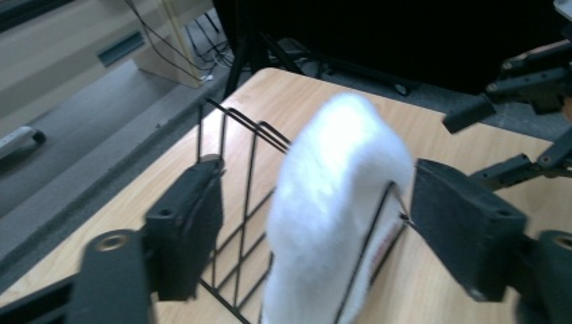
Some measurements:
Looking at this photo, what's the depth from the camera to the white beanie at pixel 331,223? 0.119 metres.
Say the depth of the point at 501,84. 0.242 metres.
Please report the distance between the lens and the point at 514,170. 0.211 metres.
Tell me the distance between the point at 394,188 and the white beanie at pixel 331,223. 0.048 metres.
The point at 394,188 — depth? 0.148 metres.
